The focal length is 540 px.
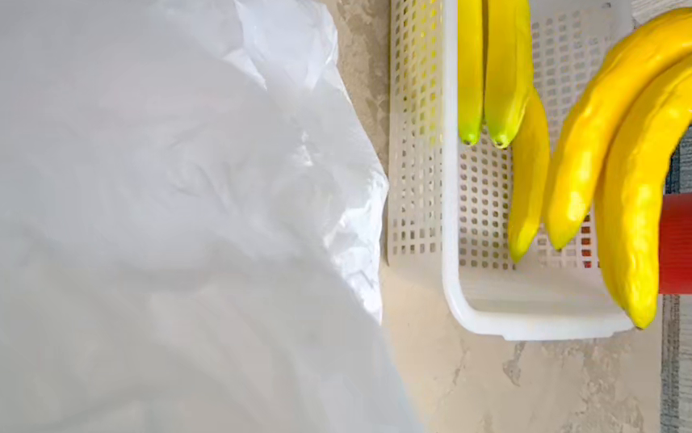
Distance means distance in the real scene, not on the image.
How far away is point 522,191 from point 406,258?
0.190m

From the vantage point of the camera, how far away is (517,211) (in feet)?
1.821

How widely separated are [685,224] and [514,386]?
248 mm

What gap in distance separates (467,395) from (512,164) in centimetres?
22.5

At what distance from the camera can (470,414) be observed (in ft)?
1.696

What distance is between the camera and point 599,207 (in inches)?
15.71

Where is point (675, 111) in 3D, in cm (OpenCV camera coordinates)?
(22.2, -6.7, 37.5)

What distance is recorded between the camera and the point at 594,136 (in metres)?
0.393

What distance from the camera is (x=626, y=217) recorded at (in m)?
0.379

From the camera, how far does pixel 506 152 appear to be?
0.574m

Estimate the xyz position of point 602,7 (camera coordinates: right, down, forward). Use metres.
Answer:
(0.270, -0.207, 0.578)

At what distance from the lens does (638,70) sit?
389 mm

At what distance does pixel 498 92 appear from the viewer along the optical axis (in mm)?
436

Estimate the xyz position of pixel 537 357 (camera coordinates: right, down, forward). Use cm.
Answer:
(20.1, 13.9, 59.0)

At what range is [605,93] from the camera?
39.3 cm
